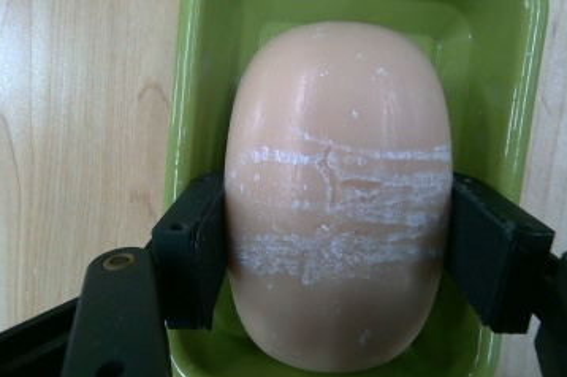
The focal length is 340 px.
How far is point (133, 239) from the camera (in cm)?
13.2
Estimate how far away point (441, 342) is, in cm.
8.9
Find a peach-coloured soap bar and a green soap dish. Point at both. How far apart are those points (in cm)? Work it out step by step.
Peach-coloured soap bar: pixel (338, 159), depth ≈ 7.3 cm
Green soap dish: pixel (479, 35), depth ≈ 9.5 cm
Difference in the image plane ≈ 5.6 cm
Depth difference = 9.5 - 7.3 = 2.2 cm
Distance = sqrt(difference in the image plane^2 + depth difference^2) = sqrt(5.6^2 + 2.2^2) = 6.0 cm
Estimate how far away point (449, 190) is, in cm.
8.2
